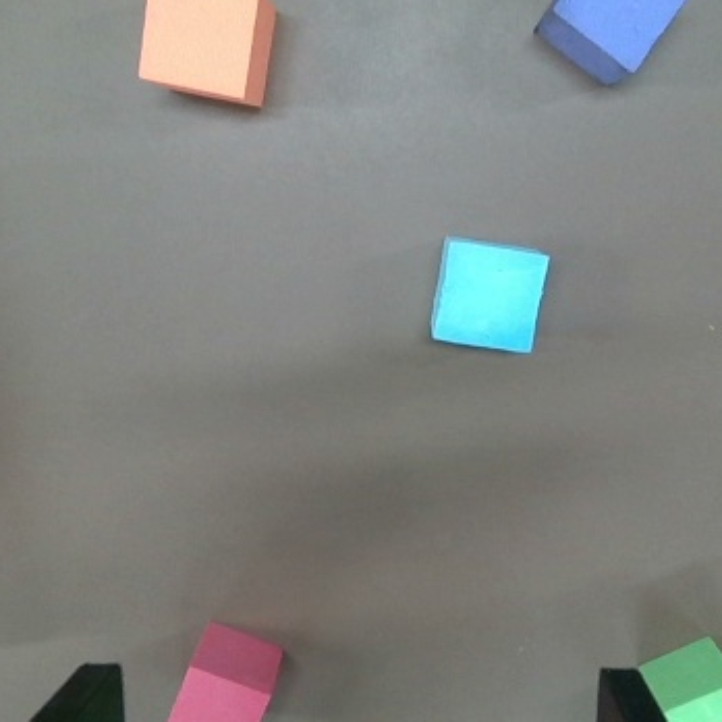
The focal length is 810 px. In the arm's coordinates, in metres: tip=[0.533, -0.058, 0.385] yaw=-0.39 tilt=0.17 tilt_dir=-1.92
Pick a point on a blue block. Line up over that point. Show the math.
Blue block: at (608, 15)
Spot straight below the gripper: (394, 324)
Error right in the picture ≈ 0.124 m
Error up in the picture ≈ 0.182 m
Picture right, in the arm's axes = (cos(yaw), sin(yaw)) = (cos(-0.39), sin(-0.39)) = (0.925, -0.380)
Picture up, in the arm's axes = (-sin(yaw), cos(yaw)) = (0.380, 0.925)
Move = error right × picture right + error up × picture up = 0.124 × (0.925, -0.380) + 0.182 × (0.380, 0.925) = (0.184, 0.121) m
New position = tip + move = (0.533, -0.058) + (0.184, 0.121) = (0.717, 0.063) m
Length of the move = √(0.184² + 0.121²) = 0.220 m
Lined up before the move (within 0.02 m)? 0.220 ≥ 0.02, so no
